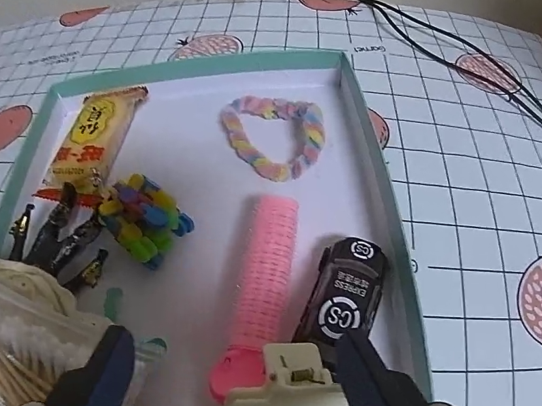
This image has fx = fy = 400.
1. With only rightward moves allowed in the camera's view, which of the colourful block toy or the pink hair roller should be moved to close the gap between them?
the colourful block toy
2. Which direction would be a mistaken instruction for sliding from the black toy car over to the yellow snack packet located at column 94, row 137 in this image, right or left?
right
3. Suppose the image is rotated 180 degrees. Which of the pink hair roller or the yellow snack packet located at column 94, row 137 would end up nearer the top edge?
the pink hair roller
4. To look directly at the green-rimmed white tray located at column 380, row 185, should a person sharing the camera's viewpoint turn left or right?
right
